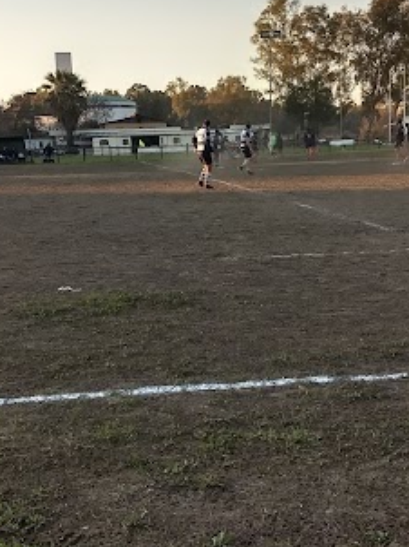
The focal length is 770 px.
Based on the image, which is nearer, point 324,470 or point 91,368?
point 324,470

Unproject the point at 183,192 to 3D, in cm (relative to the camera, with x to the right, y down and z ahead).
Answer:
(-56, -212, 2052)

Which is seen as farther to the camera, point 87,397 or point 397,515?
point 87,397

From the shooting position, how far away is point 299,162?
135 feet

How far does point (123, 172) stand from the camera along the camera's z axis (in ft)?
113

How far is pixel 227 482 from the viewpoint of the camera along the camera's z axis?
3146 millimetres

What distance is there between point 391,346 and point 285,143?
74328 mm

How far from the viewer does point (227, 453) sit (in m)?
3.43

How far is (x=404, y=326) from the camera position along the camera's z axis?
18.8 ft

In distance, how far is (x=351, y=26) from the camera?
69.7 metres

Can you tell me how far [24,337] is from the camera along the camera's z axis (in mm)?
5518

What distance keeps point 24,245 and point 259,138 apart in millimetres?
67978

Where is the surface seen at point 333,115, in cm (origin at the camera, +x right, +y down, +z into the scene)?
(1329, -1629, 8068)

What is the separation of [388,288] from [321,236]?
13.2 feet

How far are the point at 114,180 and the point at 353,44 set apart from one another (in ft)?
160

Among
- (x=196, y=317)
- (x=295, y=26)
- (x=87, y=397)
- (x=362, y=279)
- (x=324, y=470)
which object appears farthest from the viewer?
(x=295, y=26)

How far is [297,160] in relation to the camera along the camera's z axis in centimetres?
4400

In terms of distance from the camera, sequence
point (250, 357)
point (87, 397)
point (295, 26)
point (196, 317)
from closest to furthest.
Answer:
1. point (87, 397)
2. point (250, 357)
3. point (196, 317)
4. point (295, 26)

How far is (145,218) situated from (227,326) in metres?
8.38

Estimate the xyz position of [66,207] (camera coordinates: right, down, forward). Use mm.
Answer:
(-3050, -1449, 16957)

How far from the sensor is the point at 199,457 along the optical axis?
3.40 m

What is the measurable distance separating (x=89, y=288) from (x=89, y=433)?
3.80 metres

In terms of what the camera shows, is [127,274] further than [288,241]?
No
